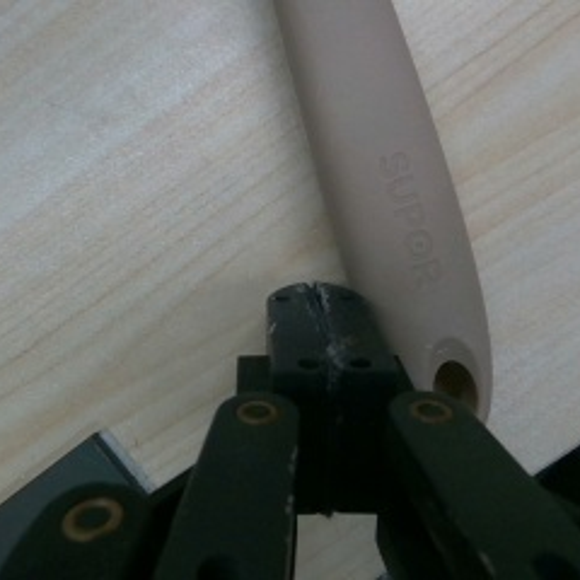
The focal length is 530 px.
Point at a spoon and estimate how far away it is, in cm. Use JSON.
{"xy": [397, 206], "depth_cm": 12.3}
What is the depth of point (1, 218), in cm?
14.5
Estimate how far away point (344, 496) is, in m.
0.081
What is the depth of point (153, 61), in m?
0.142
